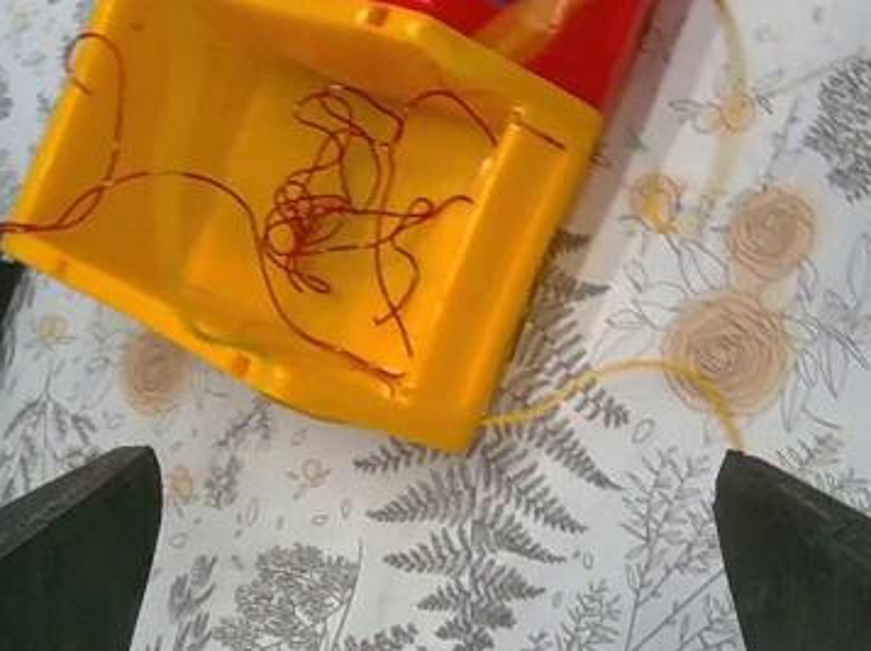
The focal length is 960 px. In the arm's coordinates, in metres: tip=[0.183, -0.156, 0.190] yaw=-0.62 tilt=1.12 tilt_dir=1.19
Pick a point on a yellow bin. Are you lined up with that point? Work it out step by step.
Yellow bin: pixel (218, 47)
Going straight down, the gripper lands at: (678, 509)
Offset right in the picture: about -0.166 m
Offset up in the picture: about 0.180 m
Picture right, in the arm's axes = (cos(yaw), sin(yaw)) = (cos(-0.62), sin(-0.62)) = (0.814, -0.581)
Picture up, in the arm's axes = (-sin(yaw), cos(yaw)) = (0.581, 0.814)
Move = offset right * picture right + offset up * picture up = -0.166 * (0.814, -0.581) + 0.180 * (0.581, 0.814) = (-0.031, 0.243) m
Goal = tip + move = (0.183, -0.156) + (-0.031, 0.243) = (0.152, 0.087) m
Length of the move = sqrt((-0.031)^2 + 0.243^2) = 0.245 m
Lined up (within 0.02 m)? 0.245 >= 0.02, so no
